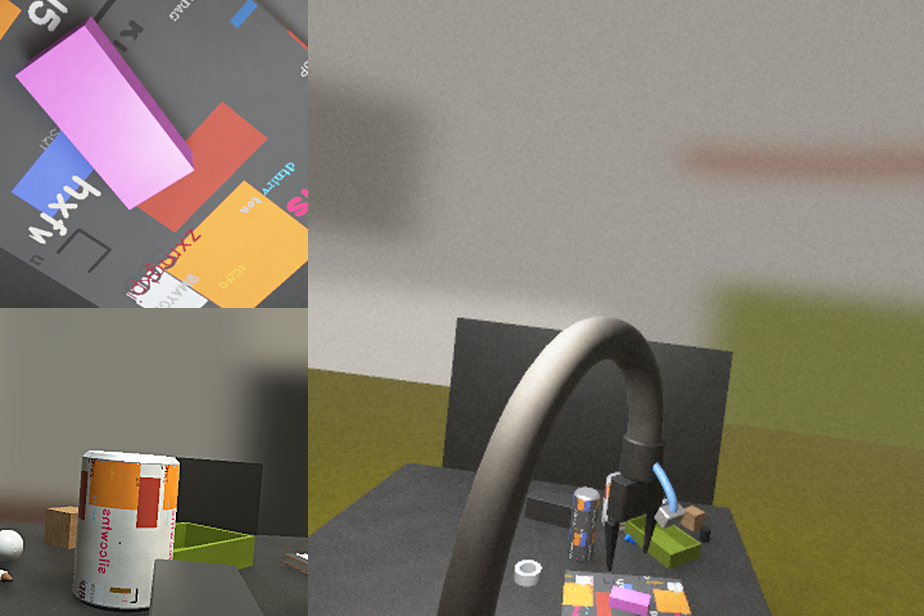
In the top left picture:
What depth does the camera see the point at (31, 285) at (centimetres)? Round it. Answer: roughly 25 centimetres
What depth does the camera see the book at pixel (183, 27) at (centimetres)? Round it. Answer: roughly 19 centimetres
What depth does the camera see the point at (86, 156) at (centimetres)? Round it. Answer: roughly 19 centimetres
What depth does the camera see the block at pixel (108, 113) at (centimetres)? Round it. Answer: roughly 18 centimetres
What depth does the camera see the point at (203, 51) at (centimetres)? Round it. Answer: roughly 19 centimetres
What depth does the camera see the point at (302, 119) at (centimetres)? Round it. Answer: roughly 20 centimetres
